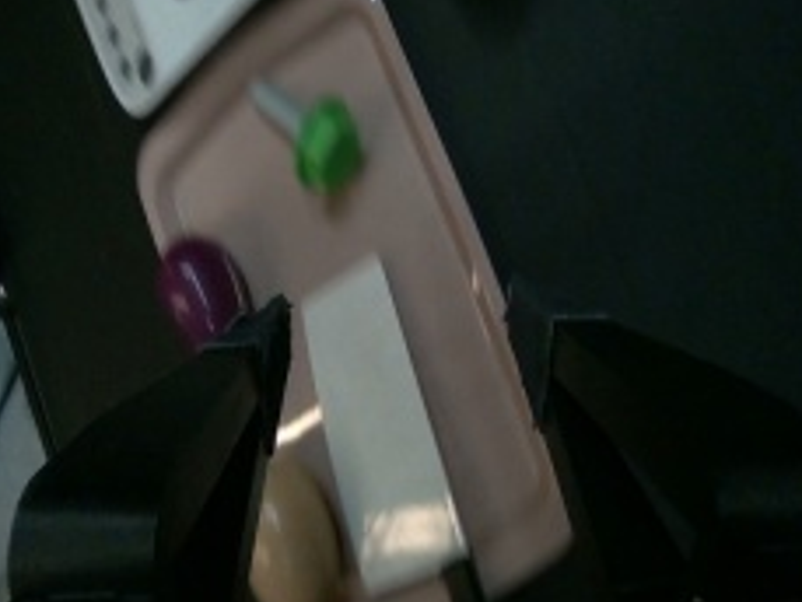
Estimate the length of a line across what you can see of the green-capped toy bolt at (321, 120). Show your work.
True span ≈ 2.5 cm
Edge pixels: (291, 138), (345, 106)
Apparent span = √((345 - 291)² + (138 - 106)²) = 63 px
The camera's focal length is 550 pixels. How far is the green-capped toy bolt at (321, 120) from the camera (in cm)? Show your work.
Distance from the camera = focal length × true span / apparent span = 550 × 2.5 / 63 = 21.8 cm
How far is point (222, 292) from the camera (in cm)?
25.2
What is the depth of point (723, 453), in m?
0.073
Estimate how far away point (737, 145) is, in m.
0.206
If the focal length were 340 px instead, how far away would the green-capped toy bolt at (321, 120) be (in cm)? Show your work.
Distance from the camera = focal length × true span / apparent span = 340 × 2.5 / 63 = 13.5 cm
